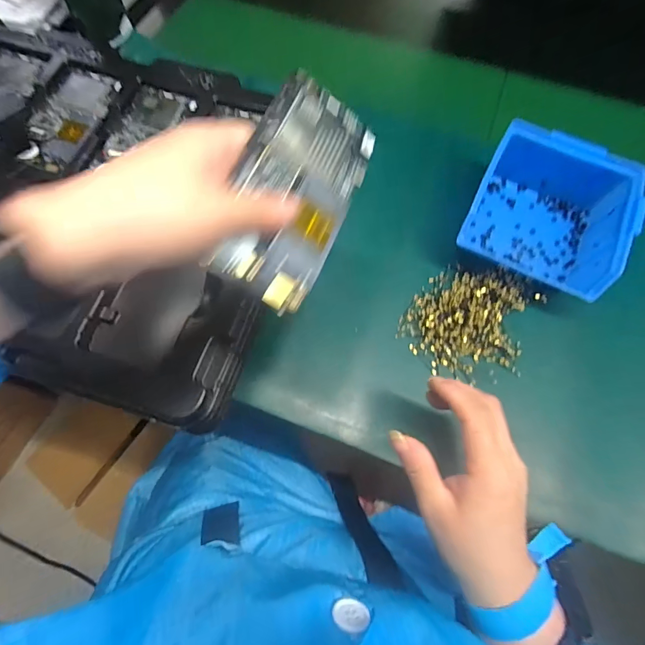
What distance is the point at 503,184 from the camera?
41.9 cm

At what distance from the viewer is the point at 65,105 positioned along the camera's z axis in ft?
1.238

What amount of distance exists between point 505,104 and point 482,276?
26.8 cm

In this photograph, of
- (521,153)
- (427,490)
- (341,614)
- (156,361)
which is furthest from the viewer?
(521,153)

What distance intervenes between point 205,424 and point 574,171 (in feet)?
1.333

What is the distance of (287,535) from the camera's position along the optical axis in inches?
13.53

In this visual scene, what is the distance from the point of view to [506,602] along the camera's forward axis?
24.6 cm

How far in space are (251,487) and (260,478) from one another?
0.024 m

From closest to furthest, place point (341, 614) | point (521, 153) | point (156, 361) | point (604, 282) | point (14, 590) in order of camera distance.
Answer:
1. point (341, 614)
2. point (156, 361)
3. point (604, 282)
4. point (521, 153)
5. point (14, 590)

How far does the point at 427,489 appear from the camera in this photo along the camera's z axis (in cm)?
24.8

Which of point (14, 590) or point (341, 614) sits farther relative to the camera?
point (14, 590)

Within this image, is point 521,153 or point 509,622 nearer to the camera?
point 509,622

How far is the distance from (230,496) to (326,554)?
0.122 m

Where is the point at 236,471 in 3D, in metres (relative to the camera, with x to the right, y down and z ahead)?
(-0.101, 0.170, 0.452)

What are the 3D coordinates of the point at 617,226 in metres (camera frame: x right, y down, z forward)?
(0.252, -0.083, 0.351)

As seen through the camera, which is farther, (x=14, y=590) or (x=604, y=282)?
(x=14, y=590)

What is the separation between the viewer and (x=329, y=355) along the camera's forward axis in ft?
1.133

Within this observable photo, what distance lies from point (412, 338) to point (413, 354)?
0.046 ft

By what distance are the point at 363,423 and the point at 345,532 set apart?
0.400ft

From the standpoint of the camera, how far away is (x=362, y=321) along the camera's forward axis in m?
0.359

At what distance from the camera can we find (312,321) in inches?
13.76

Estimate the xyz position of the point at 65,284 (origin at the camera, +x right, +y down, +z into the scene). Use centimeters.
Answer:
(-10.5, -1.6, 15.4)

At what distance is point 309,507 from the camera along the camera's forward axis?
0.425 m
